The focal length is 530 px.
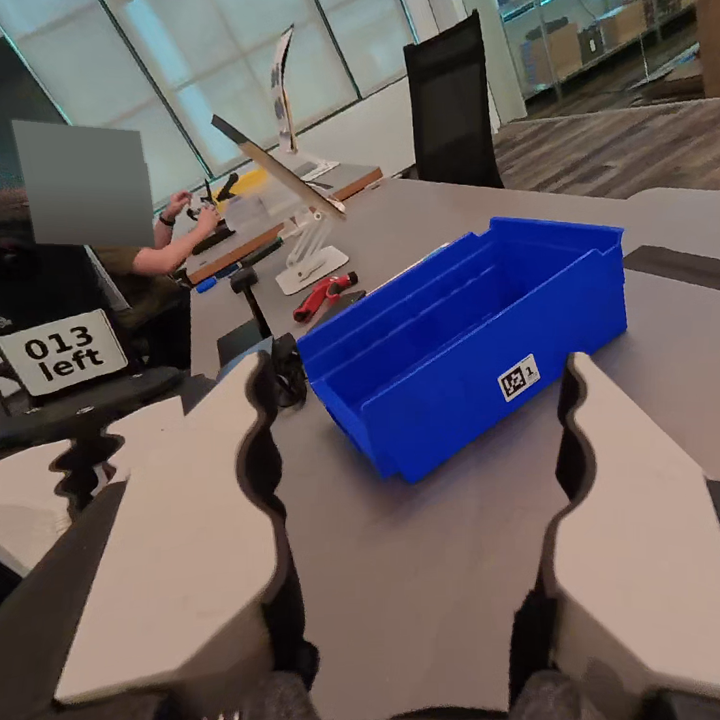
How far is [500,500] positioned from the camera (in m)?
0.394

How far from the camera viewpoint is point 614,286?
0.465m

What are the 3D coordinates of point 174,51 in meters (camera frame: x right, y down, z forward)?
(-1.403, -2.422, 4.640)

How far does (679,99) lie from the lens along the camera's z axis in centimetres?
334.9

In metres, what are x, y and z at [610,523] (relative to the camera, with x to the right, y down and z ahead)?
(0.039, 0.025, 0.075)

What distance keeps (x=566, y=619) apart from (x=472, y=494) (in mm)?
366

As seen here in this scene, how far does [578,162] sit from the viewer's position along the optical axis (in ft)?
10.593

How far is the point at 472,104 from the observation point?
150.5 centimetres

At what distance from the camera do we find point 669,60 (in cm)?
407.2

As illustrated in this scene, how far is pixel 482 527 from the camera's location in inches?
15.06

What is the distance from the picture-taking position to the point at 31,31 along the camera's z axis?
14.351 feet

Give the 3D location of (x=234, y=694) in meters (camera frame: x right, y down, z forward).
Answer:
(-0.016, 0.044, 0.067)

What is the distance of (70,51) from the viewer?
14.652 ft

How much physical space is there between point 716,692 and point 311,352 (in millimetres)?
558
